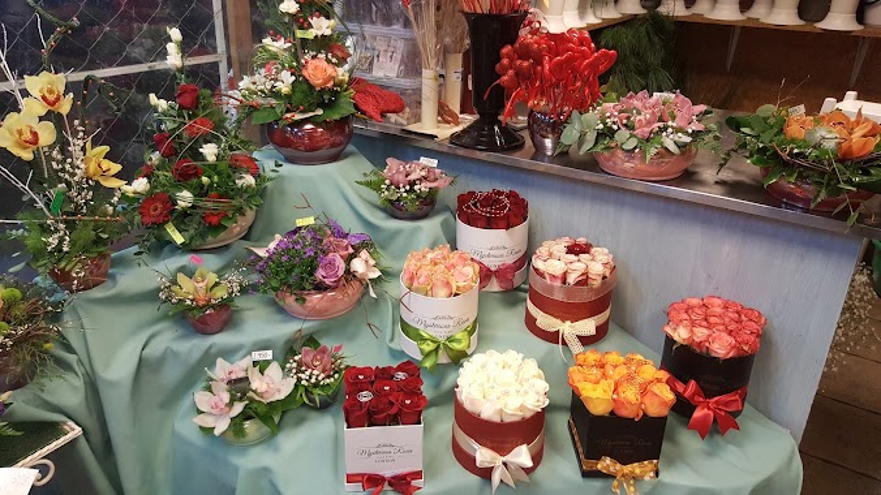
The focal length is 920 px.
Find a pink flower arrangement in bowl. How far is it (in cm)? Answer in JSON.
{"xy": [643, 134], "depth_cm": 179.8}
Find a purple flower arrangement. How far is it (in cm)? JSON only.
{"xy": [317, 259], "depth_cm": 179.7}
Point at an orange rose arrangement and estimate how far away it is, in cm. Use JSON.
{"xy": [621, 384], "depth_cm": 160.4}
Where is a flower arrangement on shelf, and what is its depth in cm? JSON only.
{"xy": [196, 168], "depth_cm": 182.7}
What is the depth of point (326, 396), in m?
1.725
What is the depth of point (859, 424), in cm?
234.7
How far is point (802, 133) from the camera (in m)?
1.656
